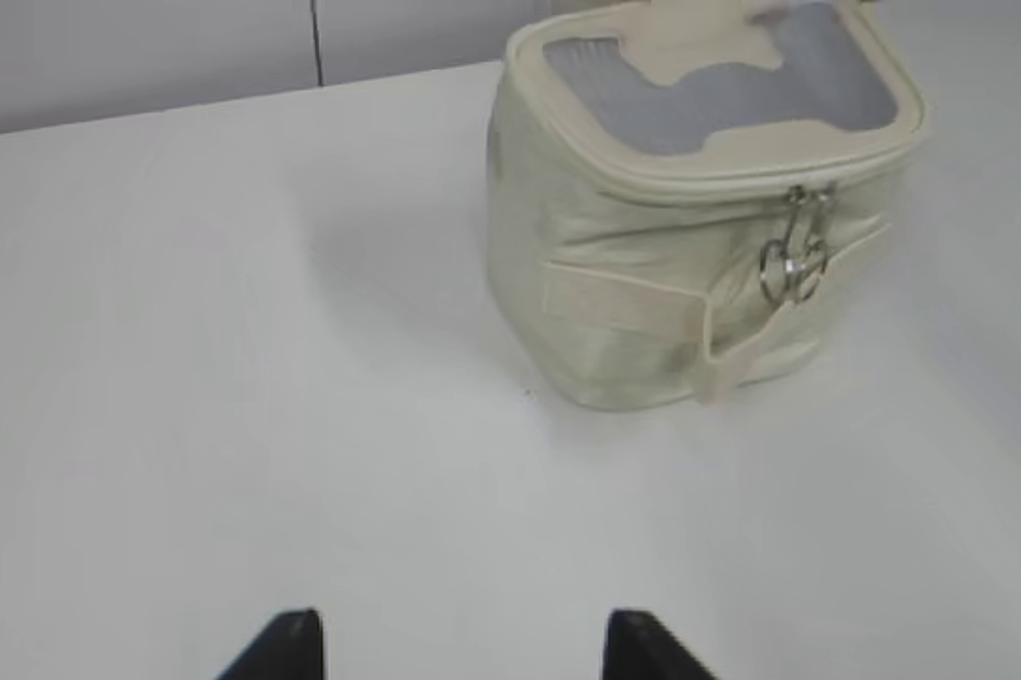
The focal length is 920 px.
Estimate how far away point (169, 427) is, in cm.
46.4
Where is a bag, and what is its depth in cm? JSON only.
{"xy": [697, 158], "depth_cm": 35.2}
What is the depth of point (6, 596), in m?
0.403
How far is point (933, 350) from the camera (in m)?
0.501
